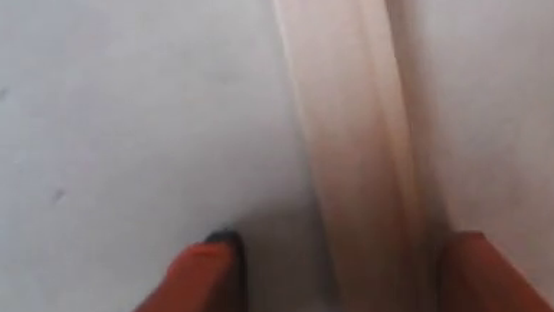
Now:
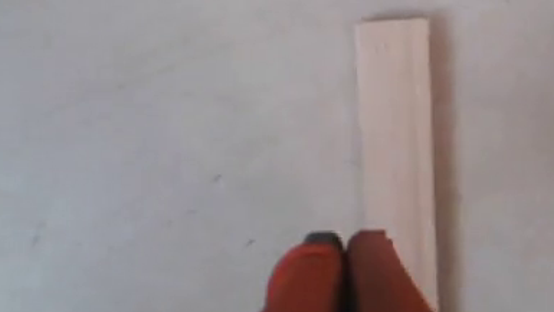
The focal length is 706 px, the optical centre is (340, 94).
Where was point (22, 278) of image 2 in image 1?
out of view
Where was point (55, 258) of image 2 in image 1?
out of view
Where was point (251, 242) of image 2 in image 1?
[43, 180]
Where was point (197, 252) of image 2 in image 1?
out of view
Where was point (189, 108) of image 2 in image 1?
out of view
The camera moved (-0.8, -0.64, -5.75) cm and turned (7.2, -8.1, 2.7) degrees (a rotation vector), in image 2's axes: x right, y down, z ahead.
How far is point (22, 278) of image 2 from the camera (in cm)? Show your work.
Match in image 1: out of view, so can't triangulate
Estimated depth ≈ 17.2 cm
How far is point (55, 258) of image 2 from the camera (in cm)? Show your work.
Match in image 1: out of view, so can't triangulate
Estimated depth ≈ 17.2 cm
